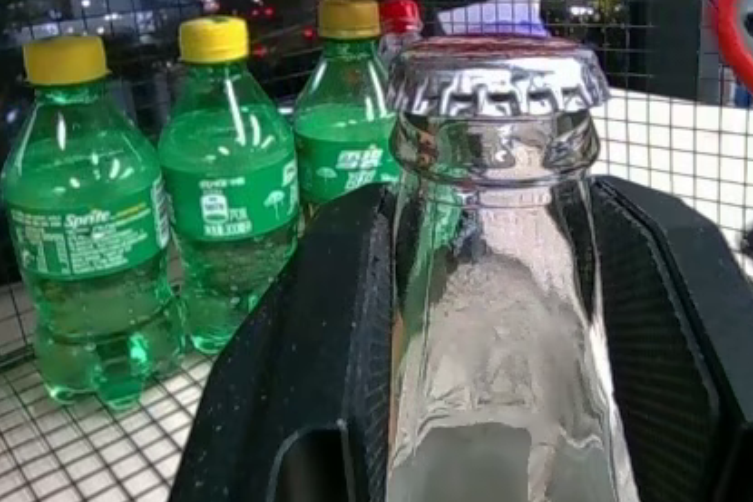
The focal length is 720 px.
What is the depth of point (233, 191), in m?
0.31
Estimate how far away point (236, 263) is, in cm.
32.8
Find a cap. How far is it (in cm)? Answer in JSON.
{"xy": [483, 75], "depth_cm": 8.5}
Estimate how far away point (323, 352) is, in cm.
6.4
